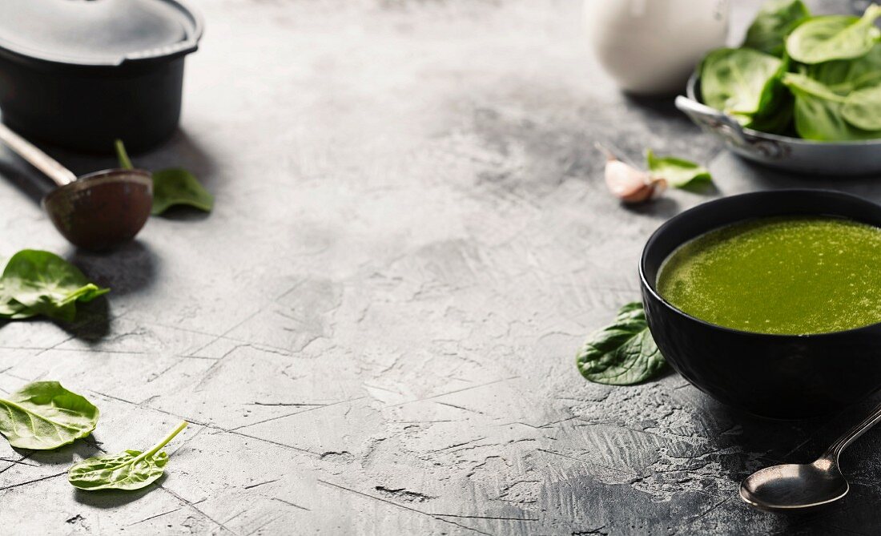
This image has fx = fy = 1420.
- Check whether the width of the spoon bowl at (102, 207) is under 8 centimetres.
- Yes.
- What's the actual width across the garlic clove at (632, 182)?
- 2.2 centimetres.
- Which is more close to camera, the spinach leaf with stem at (122, 468) or the spoon bowl at (102, 207)?
- The spinach leaf with stem.
- Guess the length of the garlic clove at (632, 182).
- 3.8 centimetres.
- Estimate the camera's range to the garlic clove at (632, 182).
- 91.3 centimetres.
